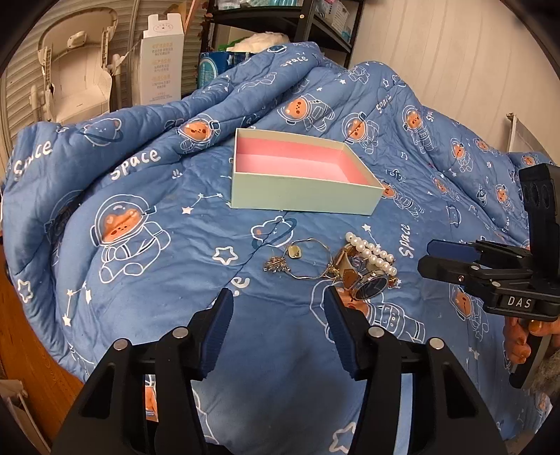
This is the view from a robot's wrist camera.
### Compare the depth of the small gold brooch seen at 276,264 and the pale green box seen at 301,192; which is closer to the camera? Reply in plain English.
It looks like the small gold brooch is nearer.

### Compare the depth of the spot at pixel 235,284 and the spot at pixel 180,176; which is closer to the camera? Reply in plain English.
It looks like the spot at pixel 235,284 is nearer.

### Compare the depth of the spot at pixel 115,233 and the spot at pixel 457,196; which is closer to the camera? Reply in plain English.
It looks like the spot at pixel 115,233 is nearer.

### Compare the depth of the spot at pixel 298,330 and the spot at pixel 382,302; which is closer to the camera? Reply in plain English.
It looks like the spot at pixel 298,330 is nearer.

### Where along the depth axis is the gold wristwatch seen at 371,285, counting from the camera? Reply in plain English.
The camera is 7.3 inches from the gold wristwatch seen at 371,285.

